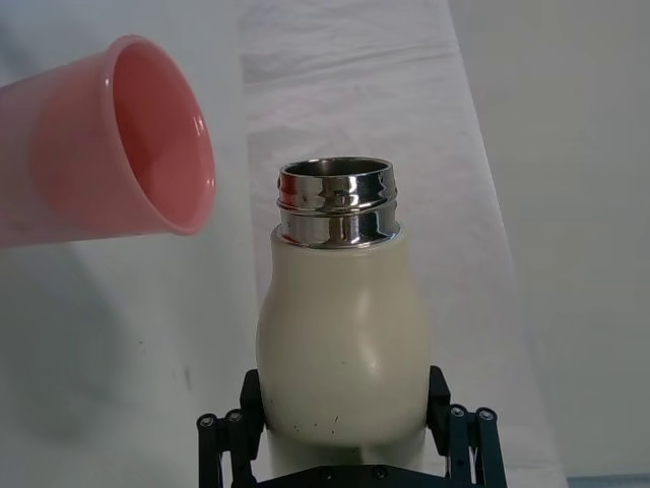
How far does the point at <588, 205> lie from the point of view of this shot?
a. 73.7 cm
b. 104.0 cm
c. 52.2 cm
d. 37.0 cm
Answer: a
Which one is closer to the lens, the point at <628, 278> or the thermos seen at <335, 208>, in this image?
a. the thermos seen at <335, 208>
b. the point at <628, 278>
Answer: a
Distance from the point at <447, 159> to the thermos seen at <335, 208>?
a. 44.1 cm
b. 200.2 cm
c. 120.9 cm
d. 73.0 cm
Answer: a
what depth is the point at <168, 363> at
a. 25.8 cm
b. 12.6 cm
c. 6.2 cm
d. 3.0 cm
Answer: a
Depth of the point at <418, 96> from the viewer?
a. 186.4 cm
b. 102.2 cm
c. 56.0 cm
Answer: c
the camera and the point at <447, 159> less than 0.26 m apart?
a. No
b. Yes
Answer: a
